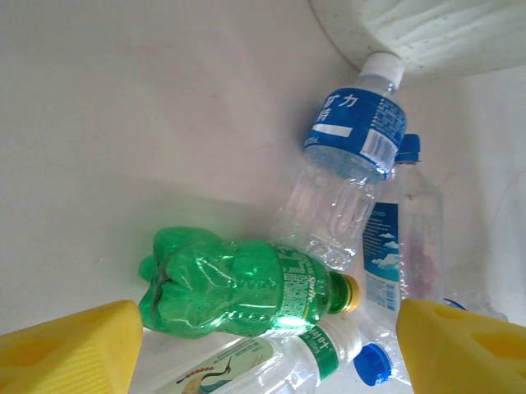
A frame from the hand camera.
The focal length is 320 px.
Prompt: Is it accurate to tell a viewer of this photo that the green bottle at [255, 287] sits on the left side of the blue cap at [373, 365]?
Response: Yes.

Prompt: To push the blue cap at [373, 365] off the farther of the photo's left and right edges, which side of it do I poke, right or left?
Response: Right.

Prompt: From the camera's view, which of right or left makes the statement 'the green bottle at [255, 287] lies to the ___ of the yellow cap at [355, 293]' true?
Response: Left.

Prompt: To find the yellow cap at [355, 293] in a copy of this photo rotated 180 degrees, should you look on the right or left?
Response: Left.

